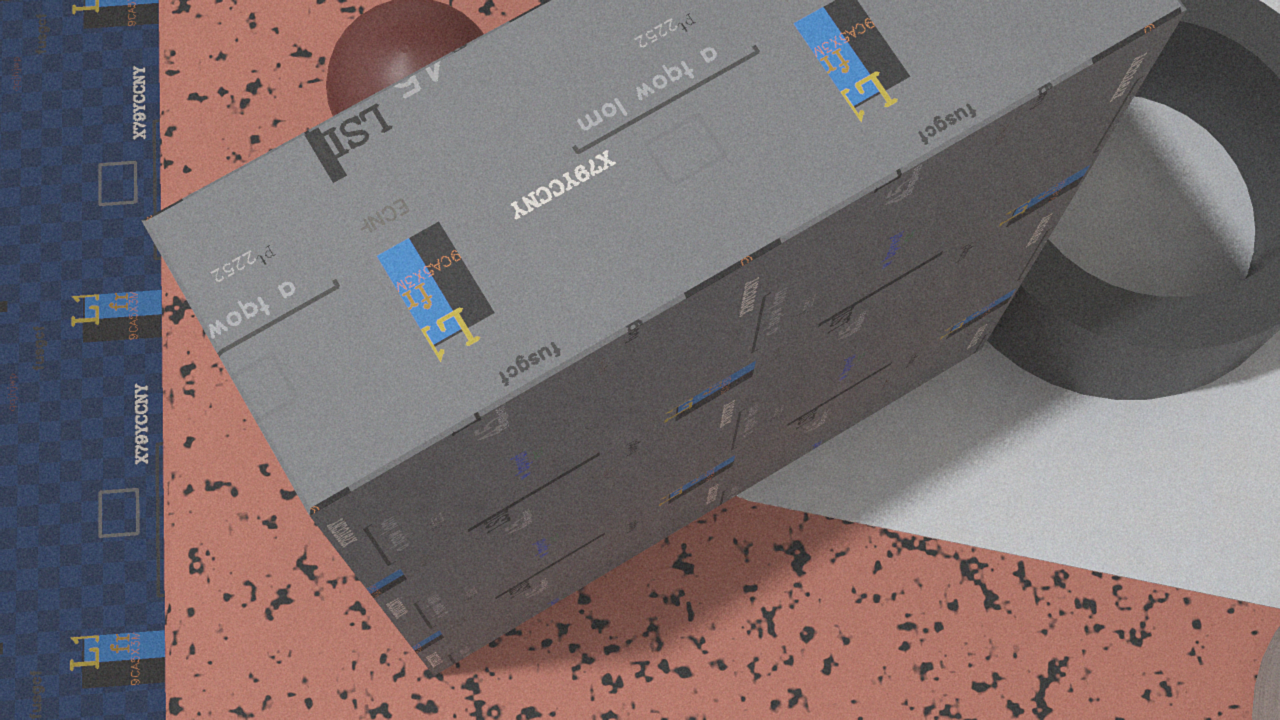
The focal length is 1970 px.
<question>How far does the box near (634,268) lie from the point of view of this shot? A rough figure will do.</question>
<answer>0.32 meters</answer>
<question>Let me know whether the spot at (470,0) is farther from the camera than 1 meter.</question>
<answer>No</answer>
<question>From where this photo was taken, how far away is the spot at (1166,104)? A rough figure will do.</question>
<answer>0.55 meters</answer>
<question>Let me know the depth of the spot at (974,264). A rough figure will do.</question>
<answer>0.43 meters</answer>
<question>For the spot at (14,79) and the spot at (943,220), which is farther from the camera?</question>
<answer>The spot at (14,79)</answer>
